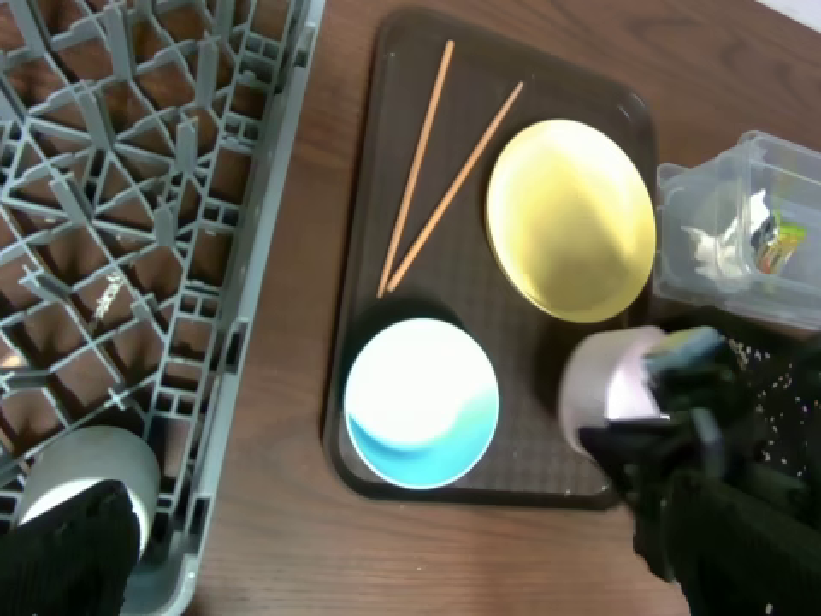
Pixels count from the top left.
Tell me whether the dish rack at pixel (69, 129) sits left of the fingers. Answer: yes
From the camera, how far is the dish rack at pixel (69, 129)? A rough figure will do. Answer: 37 centimetres
